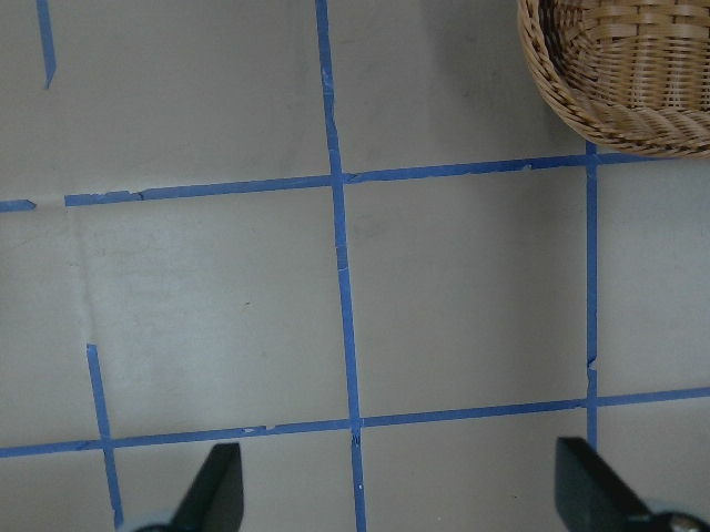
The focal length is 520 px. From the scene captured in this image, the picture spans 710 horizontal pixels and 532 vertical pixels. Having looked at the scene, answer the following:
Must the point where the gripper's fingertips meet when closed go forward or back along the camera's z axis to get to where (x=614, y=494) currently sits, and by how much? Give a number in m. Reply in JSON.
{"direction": "back", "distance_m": 0.047}

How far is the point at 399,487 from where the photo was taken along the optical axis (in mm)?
524

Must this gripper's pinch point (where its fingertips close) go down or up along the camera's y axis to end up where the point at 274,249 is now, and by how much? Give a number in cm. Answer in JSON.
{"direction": "up", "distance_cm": 7.3}

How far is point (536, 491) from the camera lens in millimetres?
529

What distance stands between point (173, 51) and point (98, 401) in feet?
1.11

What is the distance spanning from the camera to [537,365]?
19.98 inches

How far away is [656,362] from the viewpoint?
0.51 m

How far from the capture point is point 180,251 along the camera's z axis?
48.1cm

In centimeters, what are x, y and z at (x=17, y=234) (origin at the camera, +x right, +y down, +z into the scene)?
(-31.4, -2.9, 47.5)

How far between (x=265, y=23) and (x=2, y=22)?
0.23m

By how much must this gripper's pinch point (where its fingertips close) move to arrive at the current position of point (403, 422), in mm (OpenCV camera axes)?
(34, 99, 353)

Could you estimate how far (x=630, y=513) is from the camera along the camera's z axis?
0.11m

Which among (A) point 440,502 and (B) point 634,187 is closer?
(B) point 634,187

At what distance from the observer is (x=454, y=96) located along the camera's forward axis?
0.47 metres

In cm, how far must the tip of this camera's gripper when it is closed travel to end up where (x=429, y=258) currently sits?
33.9

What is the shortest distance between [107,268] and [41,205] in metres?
0.08

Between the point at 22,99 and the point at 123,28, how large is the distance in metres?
0.11

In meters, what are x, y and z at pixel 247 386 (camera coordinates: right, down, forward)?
(-0.107, 0.117, 0.503)

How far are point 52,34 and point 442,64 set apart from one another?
0.34 m

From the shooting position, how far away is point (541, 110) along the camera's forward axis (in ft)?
1.54

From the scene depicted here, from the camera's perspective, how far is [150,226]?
18.76 inches

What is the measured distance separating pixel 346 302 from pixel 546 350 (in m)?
0.20

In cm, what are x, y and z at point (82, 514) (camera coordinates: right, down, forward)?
(-27.9, 25.3, 52.1)

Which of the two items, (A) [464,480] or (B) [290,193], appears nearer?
(B) [290,193]

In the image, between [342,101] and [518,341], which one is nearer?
[342,101]
